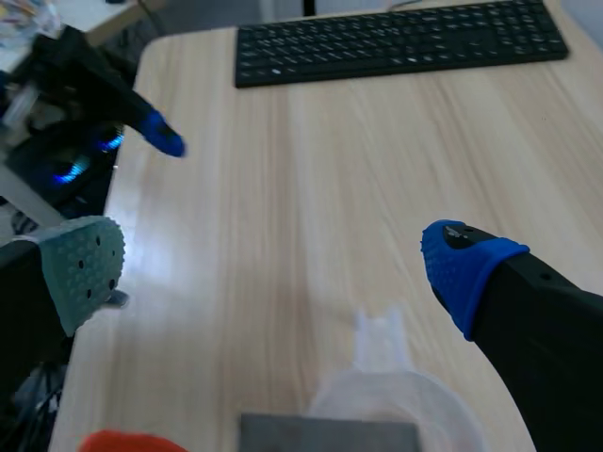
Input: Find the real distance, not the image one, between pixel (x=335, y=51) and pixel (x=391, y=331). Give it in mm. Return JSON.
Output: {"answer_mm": 358}
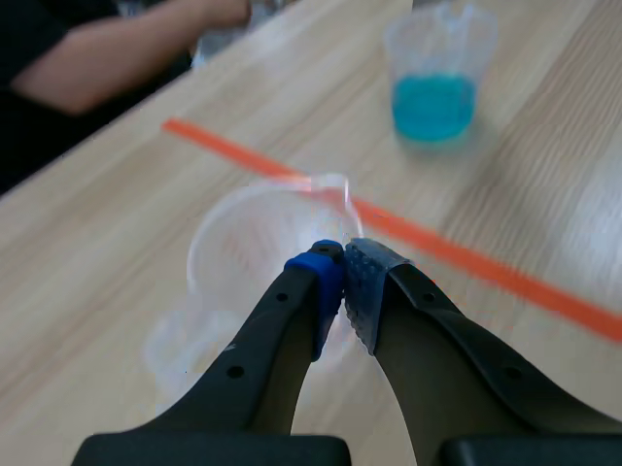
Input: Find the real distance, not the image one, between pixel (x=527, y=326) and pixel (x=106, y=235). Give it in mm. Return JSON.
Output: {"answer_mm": 332}
